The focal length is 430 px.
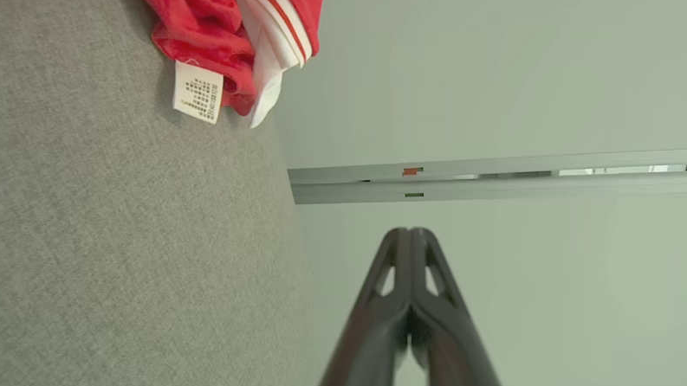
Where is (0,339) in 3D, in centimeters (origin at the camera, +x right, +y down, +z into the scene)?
(-11.8, 5.1, 15.4)

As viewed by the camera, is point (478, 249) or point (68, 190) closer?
point (68, 190)

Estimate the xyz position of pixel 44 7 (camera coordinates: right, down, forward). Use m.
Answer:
(-0.117, -0.073, 0.181)

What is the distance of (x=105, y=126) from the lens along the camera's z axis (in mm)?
207

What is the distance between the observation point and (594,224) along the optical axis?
0.757 meters

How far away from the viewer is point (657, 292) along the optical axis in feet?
2.623

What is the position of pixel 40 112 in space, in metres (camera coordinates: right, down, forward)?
(-0.115, -0.030, 0.175)

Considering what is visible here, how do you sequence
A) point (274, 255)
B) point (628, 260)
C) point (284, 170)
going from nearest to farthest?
point (274, 255), point (284, 170), point (628, 260)

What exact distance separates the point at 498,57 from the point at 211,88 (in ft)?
1.752

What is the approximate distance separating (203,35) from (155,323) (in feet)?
0.514

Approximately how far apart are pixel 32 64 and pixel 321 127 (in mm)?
593

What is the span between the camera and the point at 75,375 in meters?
0.181

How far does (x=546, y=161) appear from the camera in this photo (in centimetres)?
71.5

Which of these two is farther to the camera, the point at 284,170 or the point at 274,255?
the point at 284,170

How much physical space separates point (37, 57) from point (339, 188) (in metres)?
0.639

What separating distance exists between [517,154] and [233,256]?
0.570 meters

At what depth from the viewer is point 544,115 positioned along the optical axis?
2.233 ft

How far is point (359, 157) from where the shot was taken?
0.769 meters

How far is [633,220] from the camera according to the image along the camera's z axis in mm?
739

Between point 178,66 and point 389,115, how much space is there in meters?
0.511

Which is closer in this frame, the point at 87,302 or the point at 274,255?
the point at 87,302

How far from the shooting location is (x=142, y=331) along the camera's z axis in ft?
0.715

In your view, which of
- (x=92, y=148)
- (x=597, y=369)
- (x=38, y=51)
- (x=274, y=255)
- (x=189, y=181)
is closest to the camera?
(x=38, y=51)
